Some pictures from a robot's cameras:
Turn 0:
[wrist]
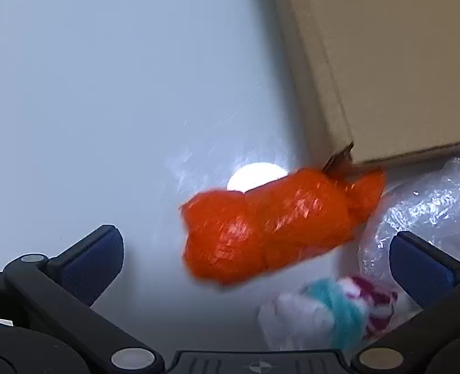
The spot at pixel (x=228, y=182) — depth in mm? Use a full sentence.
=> From the viewpoint of this photo, the spot at pixel (x=228, y=182) is 180 mm away.
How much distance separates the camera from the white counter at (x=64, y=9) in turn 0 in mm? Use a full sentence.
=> The camera sees the white counter at (x=64, y=9) in turn 0 at a depth of 196 mm.
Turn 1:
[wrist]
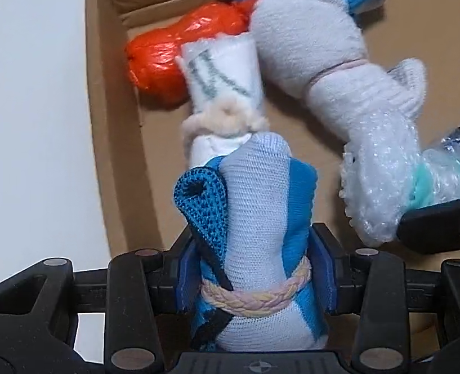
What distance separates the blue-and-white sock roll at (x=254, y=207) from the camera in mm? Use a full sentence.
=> The camera sees the blue-and-white sock roll at (x=254, y=207) at a depth of 125 mm.
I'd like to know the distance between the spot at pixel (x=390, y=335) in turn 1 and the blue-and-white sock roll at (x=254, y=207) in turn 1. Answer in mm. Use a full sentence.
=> The spot at pixel (x=390, y=335) in turn 1 and the blue-and-white sock roll at (x=254, y=207) in turn 1 are 64 mm apart.
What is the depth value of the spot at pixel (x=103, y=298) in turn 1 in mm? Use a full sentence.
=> The camera sees the spot at pixel (x=103, y=298) in turn 1 at a depth of 100 mm.
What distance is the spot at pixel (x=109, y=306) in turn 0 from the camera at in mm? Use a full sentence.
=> The image puts the spot at pixel (x=109, y=306) in turn 0 at a depth of 173 mm.
